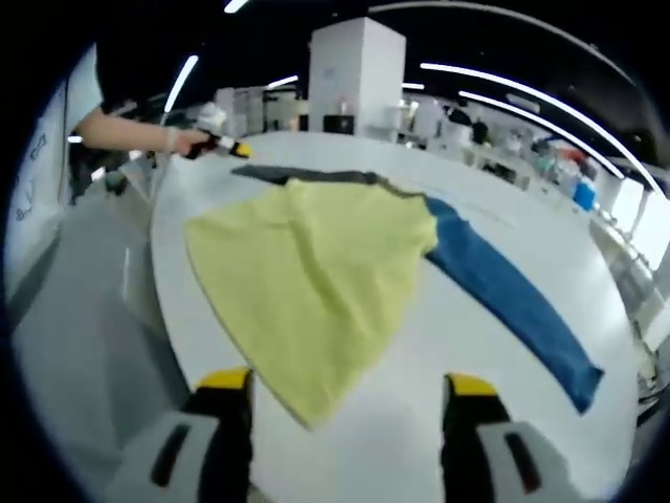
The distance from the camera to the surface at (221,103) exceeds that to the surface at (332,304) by 3437 mm.
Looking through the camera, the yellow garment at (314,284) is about 221 mm away.
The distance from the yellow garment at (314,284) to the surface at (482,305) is 188 mm.
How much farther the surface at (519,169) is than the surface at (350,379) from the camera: 1473 mm.
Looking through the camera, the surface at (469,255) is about 280 mm away.
